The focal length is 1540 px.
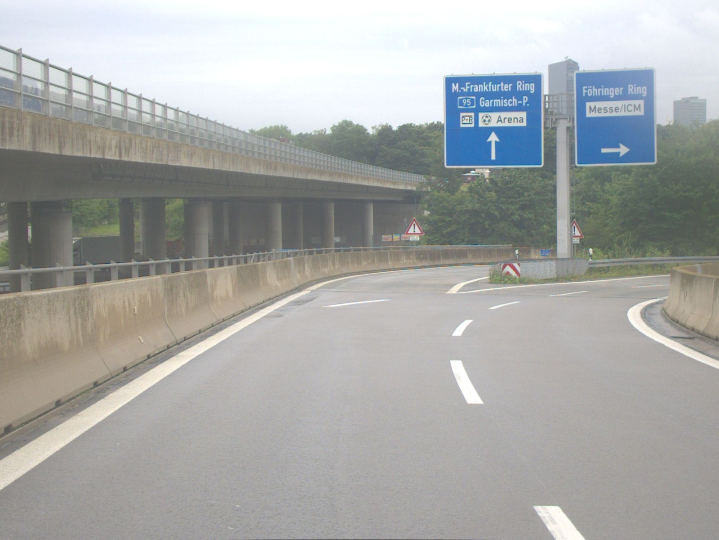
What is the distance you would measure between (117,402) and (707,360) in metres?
9.82

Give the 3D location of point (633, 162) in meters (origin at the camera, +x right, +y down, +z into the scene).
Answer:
(12.42, -4.83, 69.92)

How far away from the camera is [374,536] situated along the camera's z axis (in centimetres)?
812

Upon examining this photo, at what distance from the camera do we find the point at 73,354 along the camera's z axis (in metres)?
14.6

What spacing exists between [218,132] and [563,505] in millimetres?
47025

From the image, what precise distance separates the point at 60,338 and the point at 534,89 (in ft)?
193

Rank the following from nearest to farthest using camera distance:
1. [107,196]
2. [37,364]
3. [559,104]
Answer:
[37,364], [107,196], [559,104]

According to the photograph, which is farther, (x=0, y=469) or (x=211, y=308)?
(x=211, y=308)

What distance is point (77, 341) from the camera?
14921mm

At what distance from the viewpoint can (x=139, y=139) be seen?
38024 millimetres

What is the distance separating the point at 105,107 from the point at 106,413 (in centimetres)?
2185

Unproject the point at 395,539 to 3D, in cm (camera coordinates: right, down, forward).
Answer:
(19, 139, 798)

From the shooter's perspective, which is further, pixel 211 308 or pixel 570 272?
pixel 570 272

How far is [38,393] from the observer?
1279 cm

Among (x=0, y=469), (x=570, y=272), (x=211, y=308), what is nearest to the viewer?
(x=0, y=469)

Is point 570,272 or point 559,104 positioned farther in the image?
point 559,104

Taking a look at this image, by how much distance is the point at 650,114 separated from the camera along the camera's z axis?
69495 millimetres

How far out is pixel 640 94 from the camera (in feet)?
228

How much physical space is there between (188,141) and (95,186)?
17.7 ft

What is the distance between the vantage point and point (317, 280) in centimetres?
5479

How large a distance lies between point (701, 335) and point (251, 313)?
957 cm

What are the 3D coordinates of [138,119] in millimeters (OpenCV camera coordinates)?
(-5661, -3829, 39371)

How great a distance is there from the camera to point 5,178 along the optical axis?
38.8m
